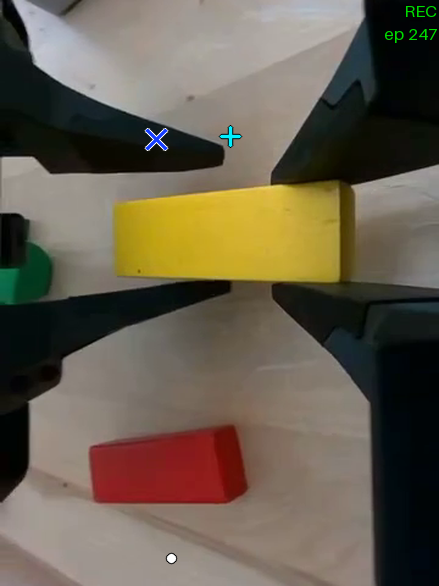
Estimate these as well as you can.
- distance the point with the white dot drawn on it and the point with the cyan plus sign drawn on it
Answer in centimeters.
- About 18.0cm
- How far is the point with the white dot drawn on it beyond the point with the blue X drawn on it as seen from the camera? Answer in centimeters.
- About 4.2cm
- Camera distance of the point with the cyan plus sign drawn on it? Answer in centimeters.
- About 16.4cm
